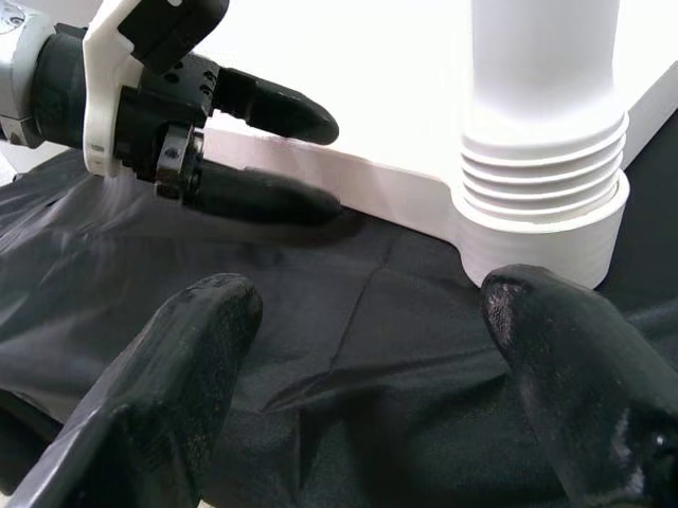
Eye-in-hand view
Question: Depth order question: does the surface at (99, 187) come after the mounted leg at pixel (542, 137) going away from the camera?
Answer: Yep

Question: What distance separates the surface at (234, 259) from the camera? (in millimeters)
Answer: 234

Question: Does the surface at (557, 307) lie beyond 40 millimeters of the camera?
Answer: Yep

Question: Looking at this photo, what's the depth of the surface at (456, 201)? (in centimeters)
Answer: 15.3

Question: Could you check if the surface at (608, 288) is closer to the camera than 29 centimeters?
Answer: Yep

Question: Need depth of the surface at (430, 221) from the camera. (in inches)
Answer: 8.0

